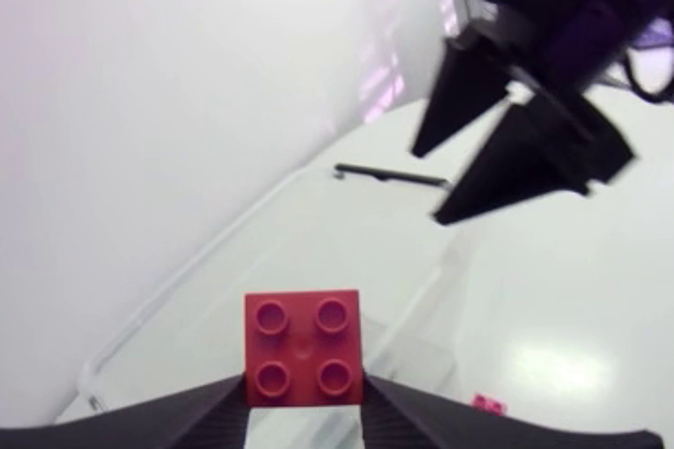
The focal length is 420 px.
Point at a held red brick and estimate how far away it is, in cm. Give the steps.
Position in the image: (304, 349)
Edge pixels: (243, 350), (360, 347)
Apparent span = √((360 − 243)² + (350 − 347)²) = 117 px
Real span ≈ 2.9 cm
Distance from the camera = focal length × real span / apparent span = 420 × 2.9 / 117 = 10.4 cm
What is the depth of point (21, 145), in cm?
40.2
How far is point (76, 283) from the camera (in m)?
0.502
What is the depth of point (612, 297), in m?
0.359
